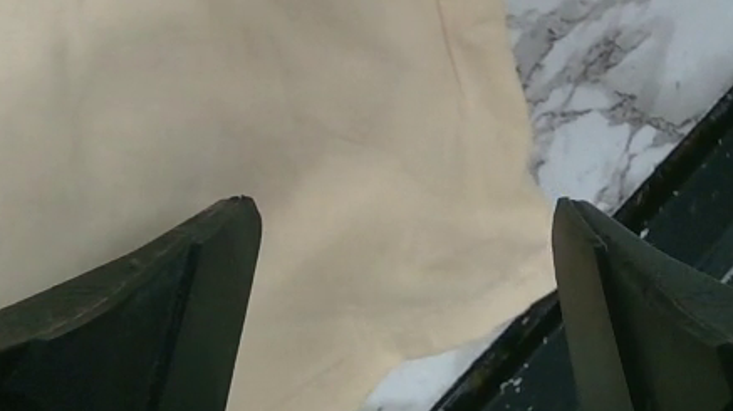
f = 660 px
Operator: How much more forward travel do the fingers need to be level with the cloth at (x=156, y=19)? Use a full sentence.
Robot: In the gripper's forward direction, the gap from the tips to the cloth at (x=156, y=19) measures 0.059 m.
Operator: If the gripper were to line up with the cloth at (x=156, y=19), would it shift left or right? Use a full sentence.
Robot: To grasp the cloth at (x=156, y=19), the jaws have to slide left.
